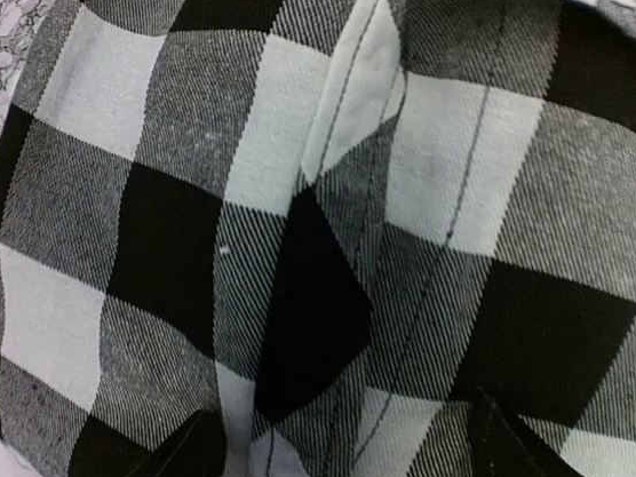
**Question:** how far in front of the tool tip is the cloth near column 350, row 235, along the approach
[A] 19 millimeters [B] 9 millimeters [C] 40 millimeters
**Answer:** [A] 19 millimeters

**Question:** In this wrist-cam shot, should you move up or down to point straight at the cloth near column 350, row 235?
[A] down [B] up
**Answer:** [B] up

